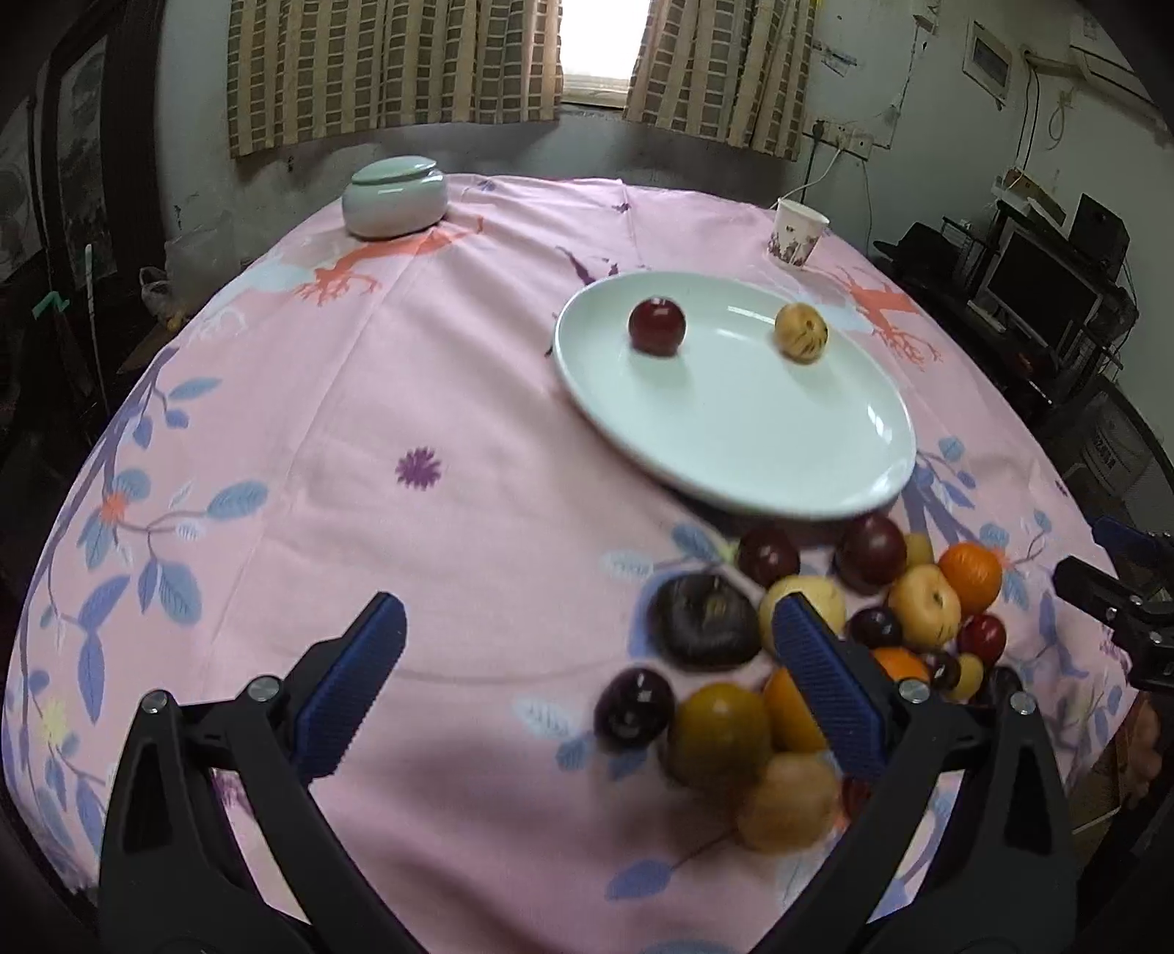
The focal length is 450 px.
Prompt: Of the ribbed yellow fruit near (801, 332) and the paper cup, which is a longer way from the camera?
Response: the paper cup

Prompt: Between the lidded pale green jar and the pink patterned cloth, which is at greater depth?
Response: the lidded pale green jar

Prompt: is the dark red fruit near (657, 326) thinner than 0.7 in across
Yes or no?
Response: no

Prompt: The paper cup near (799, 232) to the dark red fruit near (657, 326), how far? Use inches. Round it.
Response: about 13 in

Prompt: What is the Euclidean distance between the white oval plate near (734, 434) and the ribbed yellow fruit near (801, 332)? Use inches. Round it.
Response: about 5 in

